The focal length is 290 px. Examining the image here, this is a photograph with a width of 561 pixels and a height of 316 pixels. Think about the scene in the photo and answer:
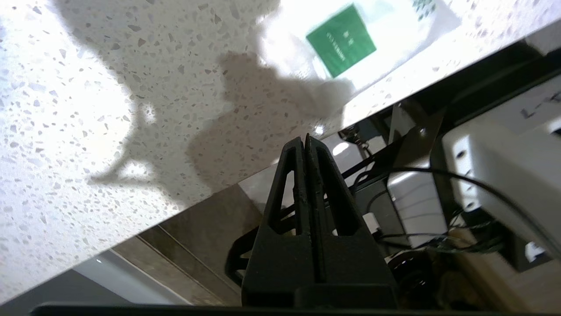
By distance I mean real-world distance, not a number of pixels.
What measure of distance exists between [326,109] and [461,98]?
262 mm

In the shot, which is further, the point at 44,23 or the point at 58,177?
the point at 58,177

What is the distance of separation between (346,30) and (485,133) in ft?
0.77

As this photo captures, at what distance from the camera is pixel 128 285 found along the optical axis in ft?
1.97

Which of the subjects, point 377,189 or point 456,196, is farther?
point 456,196

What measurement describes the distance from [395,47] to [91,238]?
0.24 metres

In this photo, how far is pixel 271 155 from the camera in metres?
0.20

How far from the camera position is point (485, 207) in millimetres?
359

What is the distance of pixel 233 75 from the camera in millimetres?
162

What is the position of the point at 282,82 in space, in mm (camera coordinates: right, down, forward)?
(2, -47, 168)

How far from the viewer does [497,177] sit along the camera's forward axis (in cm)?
29.3

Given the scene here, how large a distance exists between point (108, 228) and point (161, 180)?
0.06 meters

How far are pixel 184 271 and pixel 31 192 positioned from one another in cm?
52.4

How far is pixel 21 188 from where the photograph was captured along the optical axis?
0.598ft

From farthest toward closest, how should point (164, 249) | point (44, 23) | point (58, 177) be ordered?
1. point (164, 249)
2. point (58, 177)
3. point (44, 23)

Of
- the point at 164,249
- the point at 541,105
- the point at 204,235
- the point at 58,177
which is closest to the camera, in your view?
the point at 58,177

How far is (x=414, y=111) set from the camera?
40.1 cm

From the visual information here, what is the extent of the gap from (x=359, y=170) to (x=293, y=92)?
0.20m

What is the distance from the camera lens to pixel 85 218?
0.20 metres

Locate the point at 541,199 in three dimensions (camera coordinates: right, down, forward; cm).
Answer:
(22.8, 3.2, 24.8)

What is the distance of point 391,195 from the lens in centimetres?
32.9

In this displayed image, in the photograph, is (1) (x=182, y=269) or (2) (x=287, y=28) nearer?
(2) (x=287, y=28)

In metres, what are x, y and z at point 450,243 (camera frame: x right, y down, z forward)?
(0.245, 0.117, 0.409)
